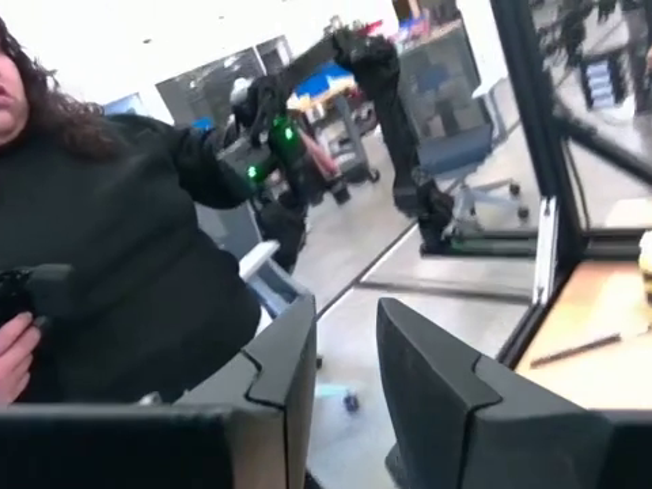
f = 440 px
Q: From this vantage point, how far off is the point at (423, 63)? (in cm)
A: Around 287.7 cm
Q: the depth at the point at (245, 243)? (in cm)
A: Around 166.5 cm
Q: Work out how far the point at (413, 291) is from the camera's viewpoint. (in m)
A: Around 2.414 m
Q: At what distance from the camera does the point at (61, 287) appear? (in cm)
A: Around 38.7 cm
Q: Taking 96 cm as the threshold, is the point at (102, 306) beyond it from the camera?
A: No
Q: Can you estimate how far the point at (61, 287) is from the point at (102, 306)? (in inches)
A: Around 4.4 in
